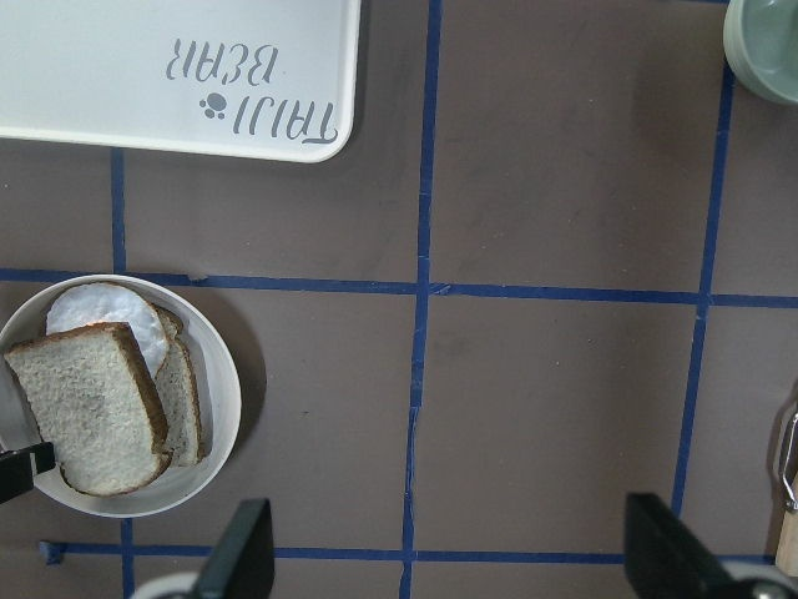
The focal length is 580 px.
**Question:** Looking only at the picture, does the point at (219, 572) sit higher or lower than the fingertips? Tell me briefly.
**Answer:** The point at (219, 572) is lower in the picture.

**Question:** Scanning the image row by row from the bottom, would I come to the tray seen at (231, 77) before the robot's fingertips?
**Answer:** No.

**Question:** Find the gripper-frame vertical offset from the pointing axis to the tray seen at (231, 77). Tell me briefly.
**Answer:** You need 19.5 centimeters up.

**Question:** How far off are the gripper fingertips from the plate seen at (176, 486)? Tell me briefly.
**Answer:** It's 40.0 centimeters.

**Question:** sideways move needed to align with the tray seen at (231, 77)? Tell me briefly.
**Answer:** My estimate is 14.3 centimeters left.

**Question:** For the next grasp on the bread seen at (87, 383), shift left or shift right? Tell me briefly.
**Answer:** Left for the bread seen at (87, 383).

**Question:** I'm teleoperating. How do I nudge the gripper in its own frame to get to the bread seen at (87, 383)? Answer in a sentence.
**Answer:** Move the gripper 24.9 centimeters left, 3.6 centimeters down and 27.3 centimeters forward.

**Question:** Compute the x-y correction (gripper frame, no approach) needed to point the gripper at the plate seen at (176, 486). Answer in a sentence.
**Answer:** It's 20.3 centimeters left and 13.6 centimeters down in the gripper's frame.

